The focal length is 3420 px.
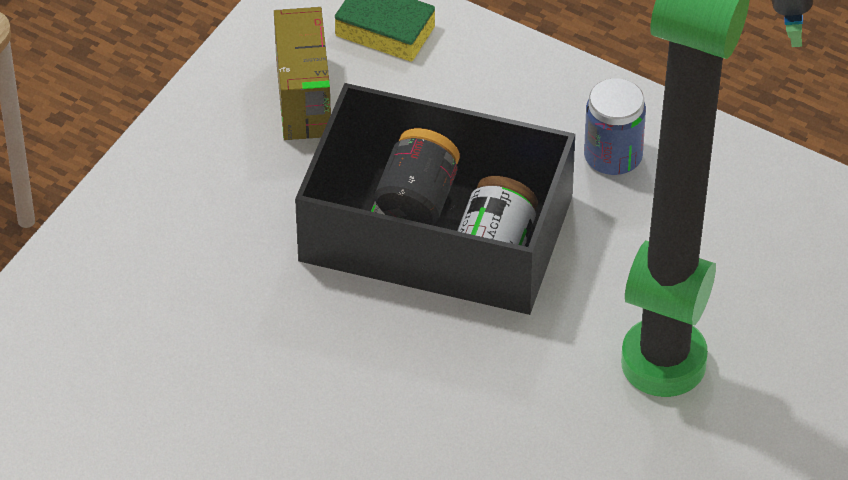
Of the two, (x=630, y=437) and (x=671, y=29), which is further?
(x=630, y=437)

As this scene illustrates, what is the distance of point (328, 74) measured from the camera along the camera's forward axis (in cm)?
432.7

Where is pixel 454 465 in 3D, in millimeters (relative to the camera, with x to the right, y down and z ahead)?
(36, 268, 4053)

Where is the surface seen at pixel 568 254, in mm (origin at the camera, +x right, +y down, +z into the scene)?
(180, 18, 4261)

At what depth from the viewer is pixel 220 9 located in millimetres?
5839

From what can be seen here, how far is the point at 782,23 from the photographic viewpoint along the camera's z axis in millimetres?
5813

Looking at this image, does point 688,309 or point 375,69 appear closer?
point 688,309

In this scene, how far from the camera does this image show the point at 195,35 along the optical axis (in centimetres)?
580.0

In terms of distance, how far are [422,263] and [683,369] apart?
0.348 metres

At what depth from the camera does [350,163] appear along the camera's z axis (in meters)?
4.355

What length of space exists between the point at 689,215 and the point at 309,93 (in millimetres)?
632

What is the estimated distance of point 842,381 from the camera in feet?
13.556

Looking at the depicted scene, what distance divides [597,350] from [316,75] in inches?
20.26

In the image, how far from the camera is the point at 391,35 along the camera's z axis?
444.9cm

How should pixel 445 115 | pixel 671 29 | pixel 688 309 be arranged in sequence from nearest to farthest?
pixel 671 29 < pixel 688 309 < pixel 445 115

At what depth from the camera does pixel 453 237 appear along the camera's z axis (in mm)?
4129

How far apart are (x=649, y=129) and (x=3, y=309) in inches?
33.86
